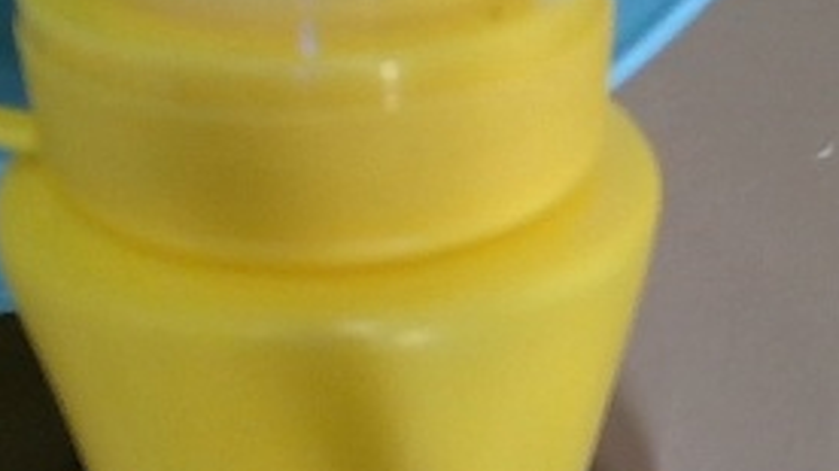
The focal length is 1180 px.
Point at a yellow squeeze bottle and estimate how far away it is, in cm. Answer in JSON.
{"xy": [326, 226], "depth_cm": 8.8}
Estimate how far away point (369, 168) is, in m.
0.089
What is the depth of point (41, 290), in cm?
8.8
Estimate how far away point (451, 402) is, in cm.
9.6
